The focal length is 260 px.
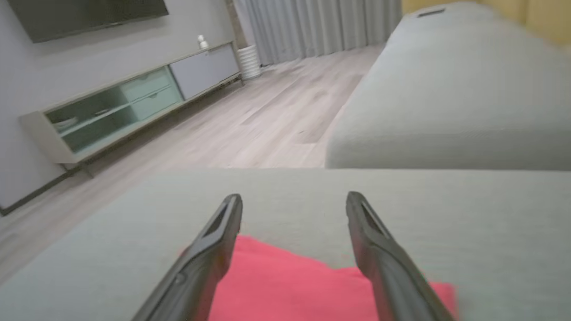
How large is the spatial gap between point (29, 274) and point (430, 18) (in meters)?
1.96

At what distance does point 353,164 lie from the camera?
55.8cm

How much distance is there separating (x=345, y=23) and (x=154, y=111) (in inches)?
101.65

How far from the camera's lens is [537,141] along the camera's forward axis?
1.319ft

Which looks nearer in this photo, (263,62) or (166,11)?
(166,11)

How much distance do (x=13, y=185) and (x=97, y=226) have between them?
188.8 centimetres

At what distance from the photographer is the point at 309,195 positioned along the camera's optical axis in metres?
0.34

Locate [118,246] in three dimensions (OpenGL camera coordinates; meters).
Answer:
(-0.233, -0.119, -0.353)

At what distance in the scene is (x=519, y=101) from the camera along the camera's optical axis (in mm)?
456

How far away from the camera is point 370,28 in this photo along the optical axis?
130.58 inches

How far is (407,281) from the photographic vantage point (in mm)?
64

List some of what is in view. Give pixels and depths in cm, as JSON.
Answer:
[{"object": "garment", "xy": [291, 296], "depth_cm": 18.9}]

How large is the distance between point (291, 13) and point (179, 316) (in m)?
4.11

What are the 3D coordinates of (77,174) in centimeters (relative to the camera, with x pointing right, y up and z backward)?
(-156.3, -10.3, -193.8)

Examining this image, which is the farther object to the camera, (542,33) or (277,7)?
(277,7)

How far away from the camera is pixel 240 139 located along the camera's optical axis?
1.67 metres

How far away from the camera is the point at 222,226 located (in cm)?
8.8
